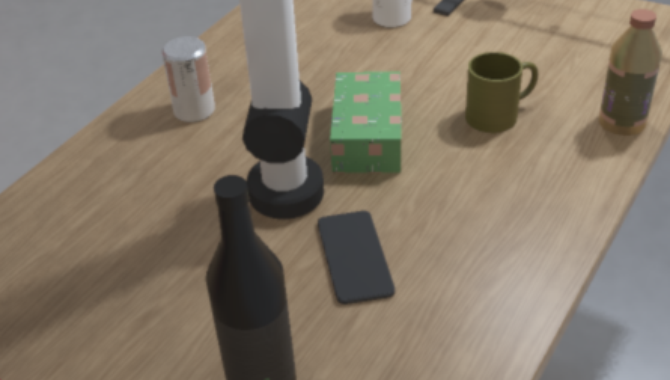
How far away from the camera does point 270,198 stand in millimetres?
1128

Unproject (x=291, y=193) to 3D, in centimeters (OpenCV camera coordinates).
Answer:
(-5.8, 0.5, 113.3)

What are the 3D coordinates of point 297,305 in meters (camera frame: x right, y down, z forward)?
(-0.046, 0.138, 1.039)

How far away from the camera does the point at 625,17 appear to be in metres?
1.470

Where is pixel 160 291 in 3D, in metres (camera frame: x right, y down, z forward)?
(-0.218, 0.128, 1.060)

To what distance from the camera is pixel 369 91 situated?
1.248 m

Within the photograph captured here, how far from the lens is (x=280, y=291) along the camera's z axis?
82.2 centimetres

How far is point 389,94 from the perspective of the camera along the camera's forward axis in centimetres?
124.1

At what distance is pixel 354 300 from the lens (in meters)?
1.034

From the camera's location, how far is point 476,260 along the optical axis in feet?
3.556

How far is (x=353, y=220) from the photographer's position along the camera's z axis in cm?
112.9

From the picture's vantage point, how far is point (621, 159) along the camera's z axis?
1211mm
